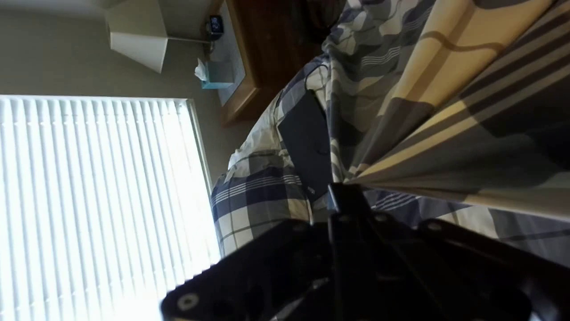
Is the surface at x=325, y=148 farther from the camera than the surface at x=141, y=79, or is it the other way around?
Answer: the surface at x=141, y=79
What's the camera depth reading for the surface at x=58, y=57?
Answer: 1.7 meters
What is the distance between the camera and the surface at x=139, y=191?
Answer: 1.7 meters
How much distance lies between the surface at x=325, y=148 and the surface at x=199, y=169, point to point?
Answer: 1.0 meters
